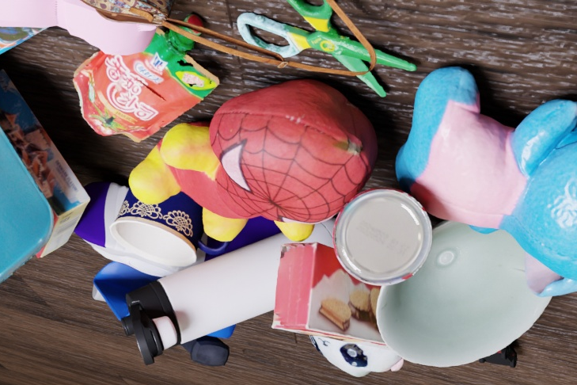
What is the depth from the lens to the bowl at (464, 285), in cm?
66.7
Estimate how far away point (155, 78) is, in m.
0.544
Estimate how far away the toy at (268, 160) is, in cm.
57.3
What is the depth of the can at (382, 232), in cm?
54.1
